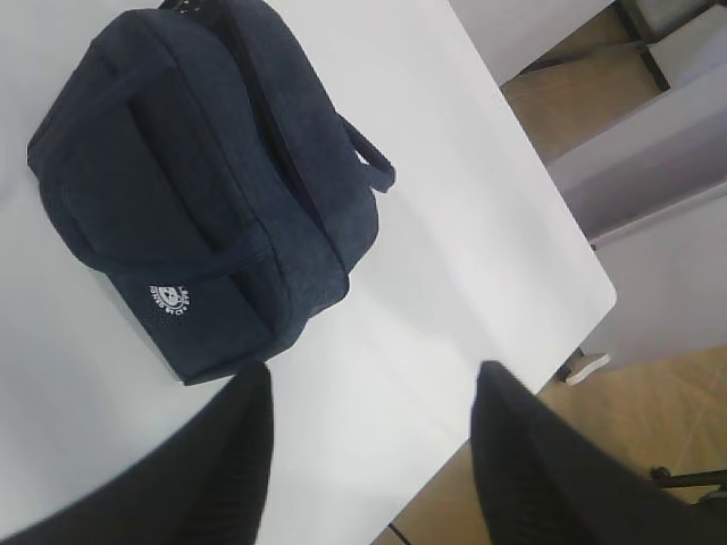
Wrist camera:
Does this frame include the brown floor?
yep

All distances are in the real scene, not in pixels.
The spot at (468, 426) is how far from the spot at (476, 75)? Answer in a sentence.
I get 523 mm.

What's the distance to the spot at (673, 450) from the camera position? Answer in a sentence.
It's roughly 2132 mm from the lens.

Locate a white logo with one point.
(172, 300)

